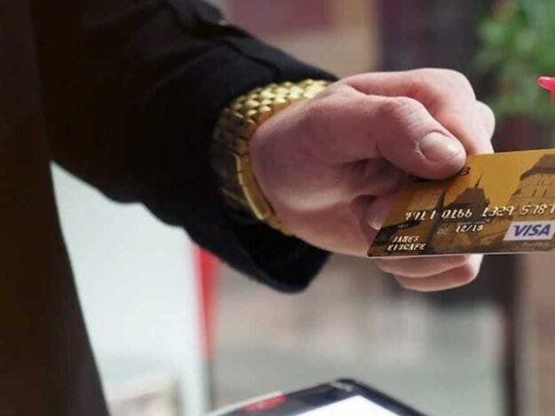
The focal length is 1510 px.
Which sits further from the lens, the gold wristwatch or the gold credit card?
Farther: the gold wristwatch
